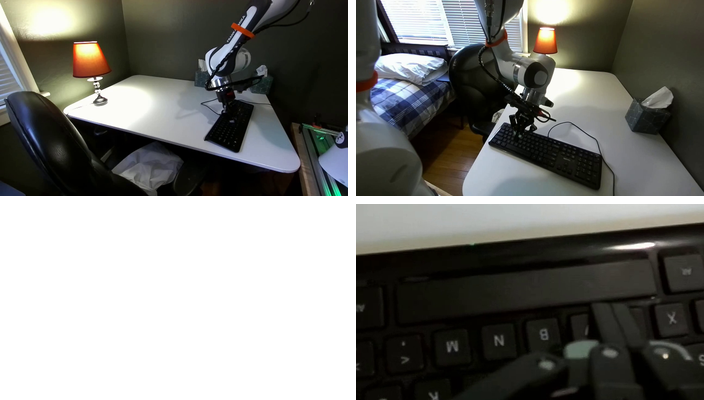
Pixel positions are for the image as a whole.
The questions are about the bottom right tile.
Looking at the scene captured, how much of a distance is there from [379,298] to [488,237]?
0.058m

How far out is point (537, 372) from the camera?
117 mm

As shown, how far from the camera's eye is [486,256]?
0.197m

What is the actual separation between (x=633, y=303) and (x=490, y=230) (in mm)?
74

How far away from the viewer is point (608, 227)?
220 millimetres

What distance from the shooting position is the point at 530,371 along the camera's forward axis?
0.118 meters

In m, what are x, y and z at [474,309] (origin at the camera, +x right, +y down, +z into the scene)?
(-0.023, 0.003, 0.190)

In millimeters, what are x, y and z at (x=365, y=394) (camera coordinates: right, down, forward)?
(-65, 37, 179)

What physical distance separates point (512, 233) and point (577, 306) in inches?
1.90

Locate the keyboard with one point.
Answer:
(527, 287)

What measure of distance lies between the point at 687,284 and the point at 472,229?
10.1 cm

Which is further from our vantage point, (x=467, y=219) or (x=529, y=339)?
(x=467, y=219)

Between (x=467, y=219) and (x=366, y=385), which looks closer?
(x=366, y=385)

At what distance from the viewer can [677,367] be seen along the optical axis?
0.400ft

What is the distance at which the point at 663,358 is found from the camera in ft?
0.414

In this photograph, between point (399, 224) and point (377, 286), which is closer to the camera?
point (377, 286)

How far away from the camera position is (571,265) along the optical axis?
0.201 metres

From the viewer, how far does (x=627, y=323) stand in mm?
151
